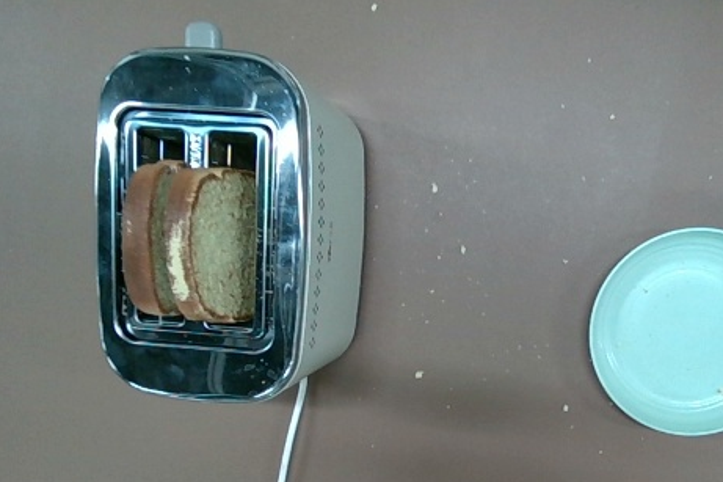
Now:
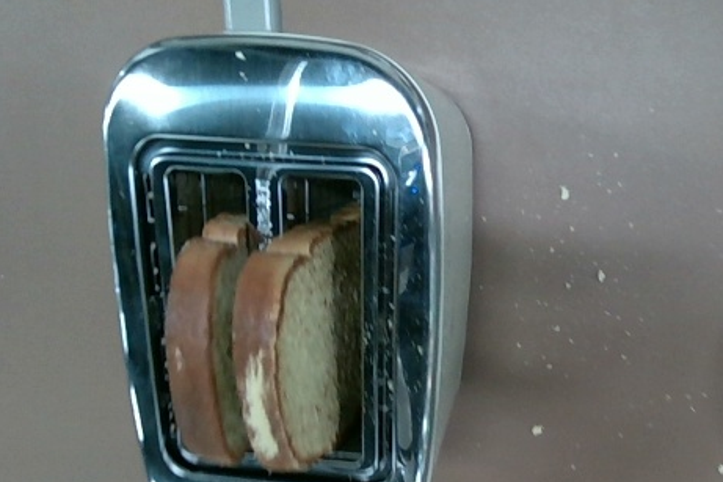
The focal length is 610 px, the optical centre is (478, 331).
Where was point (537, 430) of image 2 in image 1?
[418, 375]
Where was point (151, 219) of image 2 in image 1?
[123, 160]
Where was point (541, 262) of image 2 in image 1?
[419, 240]
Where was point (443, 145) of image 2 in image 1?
[314, 119]
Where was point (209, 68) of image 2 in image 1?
[167, 65]
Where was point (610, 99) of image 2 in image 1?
[465, 121]
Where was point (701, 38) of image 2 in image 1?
[525, 80]
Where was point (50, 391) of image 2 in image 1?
[37, 344]
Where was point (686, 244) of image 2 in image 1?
[525, 225]
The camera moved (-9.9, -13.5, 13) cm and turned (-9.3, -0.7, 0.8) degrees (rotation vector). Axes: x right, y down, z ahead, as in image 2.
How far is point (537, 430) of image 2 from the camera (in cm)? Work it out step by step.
In image 1: (418, 375)
Lens distortion: small
With the camera's turn undone = (418, 375) rotated by (9.3, 0.7, -0.8) degrees = (425, 277)
Shift in y = 277 − 430 = -153 px
Pixels from centre = 277 − 331 = -54 px
Depth = (focal length × move down − pixels from centre × move ahead) ÷ shift = (610 × (-13.5) − (-54) × 13) ÷ (-153) = (-8235 − (-702)) ÷ (-153) = -7533 ÷ (-153) = 49.2 cm
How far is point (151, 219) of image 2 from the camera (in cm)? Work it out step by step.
In image 1: (123, 160)
Lens distortion: small
With the camera's turn undone = (123, 160) rotated by (9.3, 0.7, -0.8) degrees = (108, 54)
Shift in y = 54 − 219 = -165 px
Pixels from centre = 54 − 331 = -277 px
Depth = (focal length × move down − pixels from centre × move ahead) ÷ shift = (610 × (-13.5) − (-277) × 13) ÷ (-165) = (-8235 − (-3601)) ÷ (-165) = -4634 ÷ (-165) = 28.1 cm
